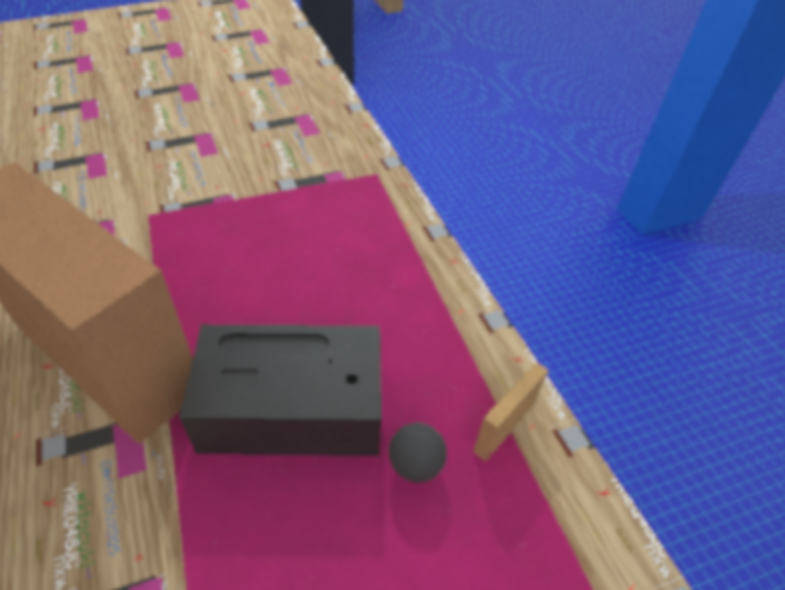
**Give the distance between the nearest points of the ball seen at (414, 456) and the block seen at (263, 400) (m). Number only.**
0.01

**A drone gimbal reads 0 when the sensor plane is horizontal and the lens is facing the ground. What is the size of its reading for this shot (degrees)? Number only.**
42

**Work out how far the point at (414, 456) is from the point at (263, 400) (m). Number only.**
0.15

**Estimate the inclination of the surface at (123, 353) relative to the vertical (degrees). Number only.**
0

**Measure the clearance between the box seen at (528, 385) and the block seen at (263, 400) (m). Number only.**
0.10

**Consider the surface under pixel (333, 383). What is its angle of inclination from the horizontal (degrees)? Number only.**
0

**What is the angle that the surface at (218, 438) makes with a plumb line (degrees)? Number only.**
0

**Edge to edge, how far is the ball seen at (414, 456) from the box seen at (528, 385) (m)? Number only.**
0.03

